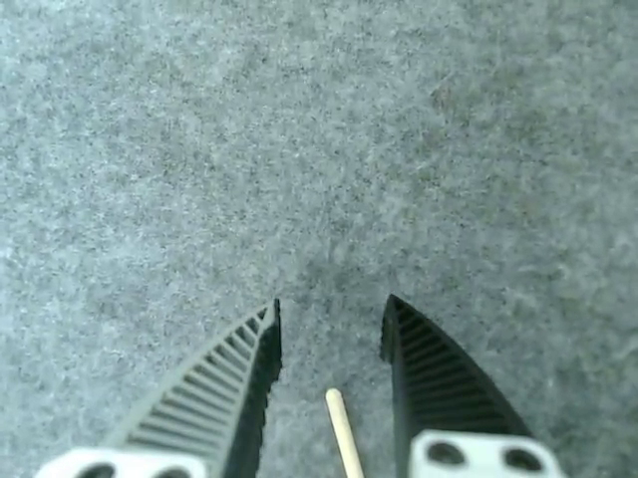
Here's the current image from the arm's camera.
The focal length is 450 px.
Using depth, how far is point <584, 176> from the chopstick at <341, 434>? -> Approx. 0.127 meters
For my depth test, please say which of the chopstick at <341, 434> and point <189, 411> is the farther object. -> The chopstick at <341, 434>
So how far away from us is point <523, 155> in this picture? -> Approx. 0.166 meters
What's the length of the vector from point <37, 256> to point <523, 155>? -> Approx. 0.180 meters
